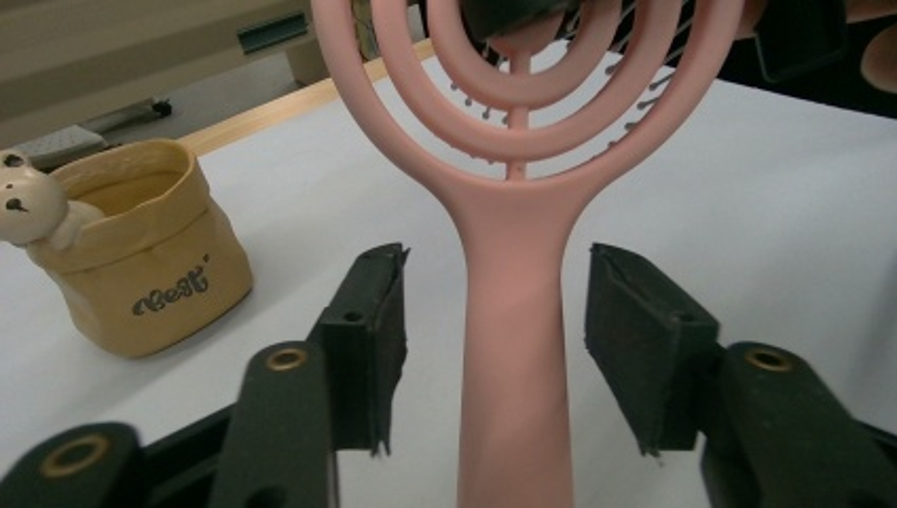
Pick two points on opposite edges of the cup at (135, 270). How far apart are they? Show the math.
Actual size ≈ 10.0 cm
Edge pixels: (78, 159), (172, 343)
Apparent size = √((172 - 78)² + (343 - 159)²) = 207 px
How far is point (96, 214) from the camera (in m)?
0.185
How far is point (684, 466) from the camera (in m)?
0.171
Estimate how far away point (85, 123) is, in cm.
180.3
